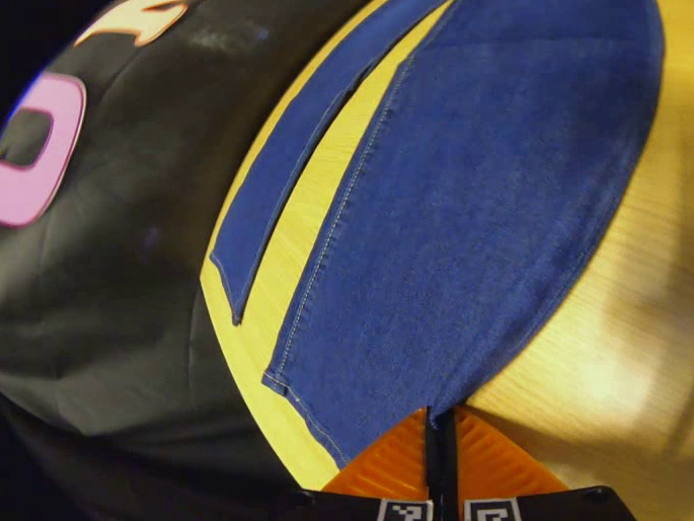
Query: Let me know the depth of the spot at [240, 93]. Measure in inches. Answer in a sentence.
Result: It's about 20.1 inches away.
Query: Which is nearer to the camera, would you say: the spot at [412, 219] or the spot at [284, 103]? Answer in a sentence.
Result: The closer one is the spot at [412, 219].
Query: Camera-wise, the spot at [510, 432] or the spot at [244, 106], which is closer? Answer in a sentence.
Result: The closer one is the spot at [510, 432].
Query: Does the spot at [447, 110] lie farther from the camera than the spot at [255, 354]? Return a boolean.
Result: False
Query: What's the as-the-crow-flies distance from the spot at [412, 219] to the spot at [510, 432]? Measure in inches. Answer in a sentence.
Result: It's about 5.0 inches.
